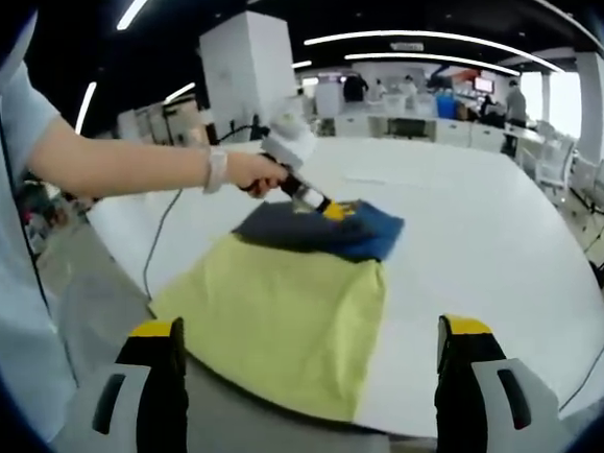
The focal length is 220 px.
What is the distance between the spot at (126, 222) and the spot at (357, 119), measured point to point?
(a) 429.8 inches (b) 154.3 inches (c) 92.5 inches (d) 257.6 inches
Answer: (c) 92.5 inches
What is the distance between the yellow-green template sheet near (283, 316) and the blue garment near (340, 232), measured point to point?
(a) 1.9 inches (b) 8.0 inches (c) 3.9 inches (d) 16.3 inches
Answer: (b) 8.0 inches
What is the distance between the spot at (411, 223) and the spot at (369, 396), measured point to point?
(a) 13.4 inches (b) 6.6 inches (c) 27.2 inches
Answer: (a) 13.4 inches
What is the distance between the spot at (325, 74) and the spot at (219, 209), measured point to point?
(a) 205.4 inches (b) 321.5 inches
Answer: (a) 205.4 inches
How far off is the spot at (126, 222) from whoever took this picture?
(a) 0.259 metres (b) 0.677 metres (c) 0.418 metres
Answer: (b) 0.677 metres
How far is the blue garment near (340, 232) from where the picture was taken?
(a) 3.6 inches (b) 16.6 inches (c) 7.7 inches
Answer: (b) 16.6 inches
